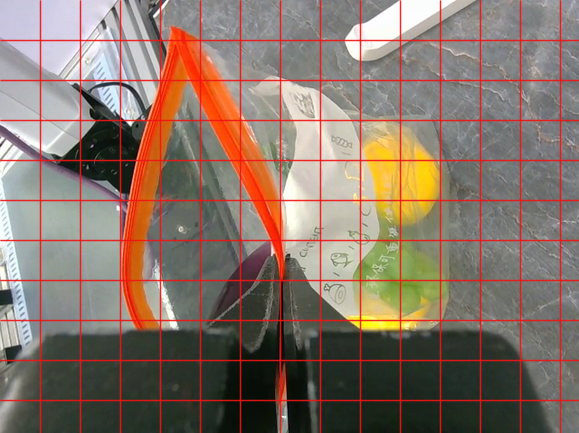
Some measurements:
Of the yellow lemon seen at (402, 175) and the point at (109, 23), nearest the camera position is the yellow lemon seen at (402, 175).
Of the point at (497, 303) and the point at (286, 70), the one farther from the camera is the point at (286, 70).
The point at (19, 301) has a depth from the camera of 655 mm.
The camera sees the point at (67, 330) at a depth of 571 mm.
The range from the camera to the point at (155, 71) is 498 mm.
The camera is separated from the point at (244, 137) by 124 mm.
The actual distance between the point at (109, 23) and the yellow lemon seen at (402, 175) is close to 553 mm.
